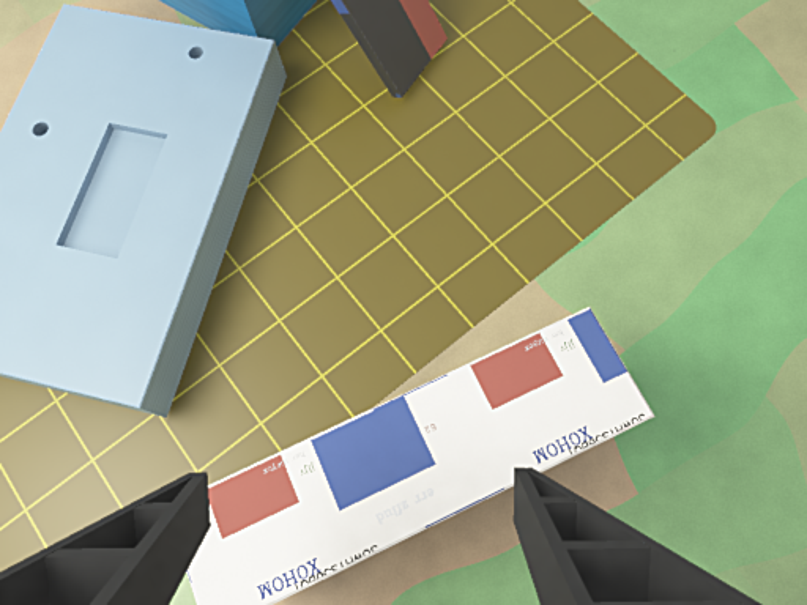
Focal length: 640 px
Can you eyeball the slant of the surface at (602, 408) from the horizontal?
0 deg
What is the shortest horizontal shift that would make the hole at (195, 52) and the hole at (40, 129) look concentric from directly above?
3.2 in
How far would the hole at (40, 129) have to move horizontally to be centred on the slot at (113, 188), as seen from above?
2.0 in
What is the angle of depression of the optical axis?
72 deg
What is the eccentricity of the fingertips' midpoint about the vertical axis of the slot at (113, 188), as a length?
7.4 in
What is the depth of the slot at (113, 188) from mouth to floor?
0.2 in
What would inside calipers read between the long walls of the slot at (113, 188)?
1.2 in
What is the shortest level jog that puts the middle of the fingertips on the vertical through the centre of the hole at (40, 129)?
9.4 in
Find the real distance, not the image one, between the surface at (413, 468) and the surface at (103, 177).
8.3 in
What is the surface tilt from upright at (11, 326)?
90 deg
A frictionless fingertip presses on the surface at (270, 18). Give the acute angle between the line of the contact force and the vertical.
90 deg
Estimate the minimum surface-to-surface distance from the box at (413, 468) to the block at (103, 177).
2.1 in
